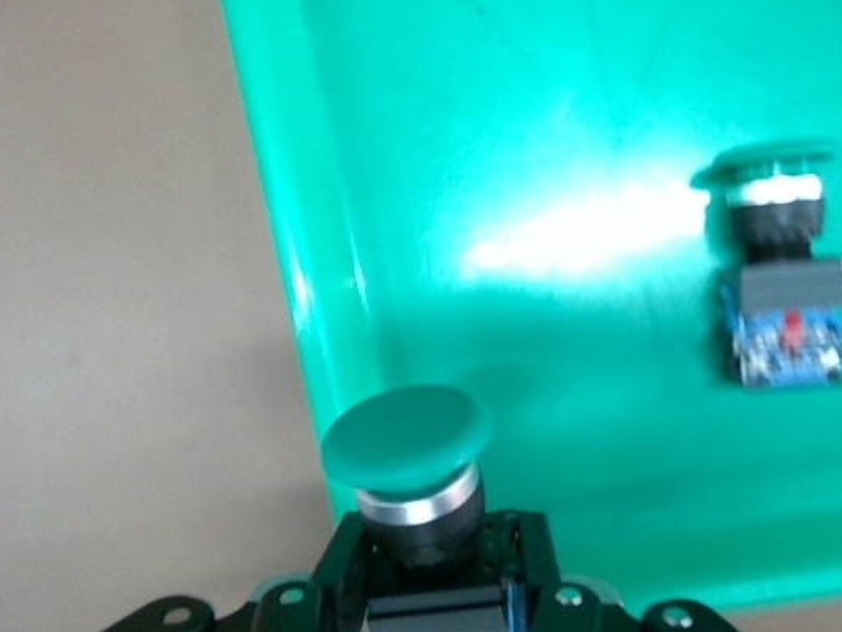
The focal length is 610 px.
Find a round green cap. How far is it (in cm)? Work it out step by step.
Location: (409, 436)
Endpoints: (324, 467), (485, 413)
Size in pixels = sqrt((485 - 324)^2 + (467 - 413)^2) = 170 px
Actual size: about 3.8 cm
Depth = focal length * actual size / size in pixels = 610 * 3.8 / 170 = 13.6 cm
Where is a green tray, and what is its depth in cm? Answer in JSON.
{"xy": [487, 127], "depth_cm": 22.8}
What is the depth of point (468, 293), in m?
0.233
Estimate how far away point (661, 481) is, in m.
0.229
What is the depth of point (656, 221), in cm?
22.3
